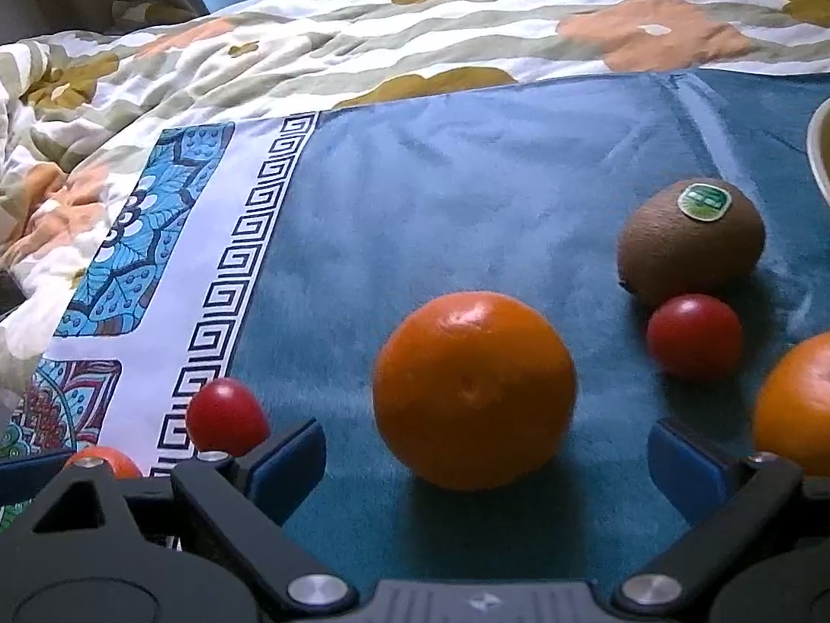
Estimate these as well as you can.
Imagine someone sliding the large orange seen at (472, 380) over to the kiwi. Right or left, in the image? right
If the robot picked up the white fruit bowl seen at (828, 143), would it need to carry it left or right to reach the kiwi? left
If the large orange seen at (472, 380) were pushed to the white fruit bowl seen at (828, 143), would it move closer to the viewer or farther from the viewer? farther
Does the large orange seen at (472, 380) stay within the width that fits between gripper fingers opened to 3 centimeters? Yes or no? no
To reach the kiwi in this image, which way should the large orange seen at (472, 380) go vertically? up
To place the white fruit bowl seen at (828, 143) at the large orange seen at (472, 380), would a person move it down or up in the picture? down
